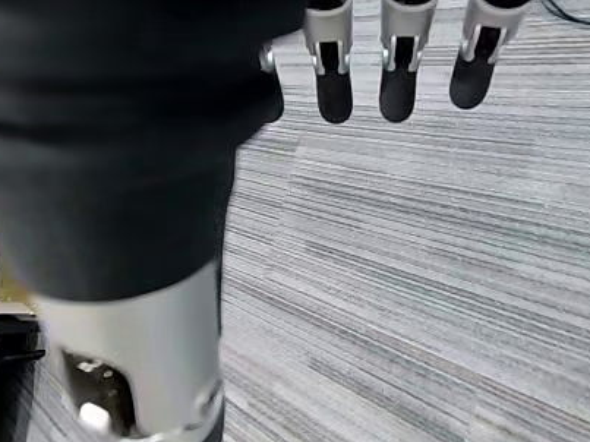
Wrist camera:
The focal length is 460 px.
Input: If you stretched a string from the point at (432, 208) straight to the point at (564, 255), how long would it be? Measure in millimeters. A rough figure will do. Number only.
Output: 186
Input: If you stretched a string from the point at (403, 315) straight to the point at (429, 176), how long would it be? Measure in millimeters. A rough figure will do. Number only.
Output: 216
Input: If you stretched a string from the point at (467, 362) straight to the point at (558, 183), how long would it be? Measure in millimeters. A rough figure will do. Number only.
Output: 266
Input: From the camera, how far is the point at (396, 363)? Measure in millimeters. A rough figure will do. Number only.
Output: 685
Input: Between the point at (432, 208) and the point at (558, 183), what's closest to the camera?
Output: point at (558, 183)
Input: i need the depth for the point at (403, 315)
Measure in millimeters. A rough figure will do. Number only.
Output: 689
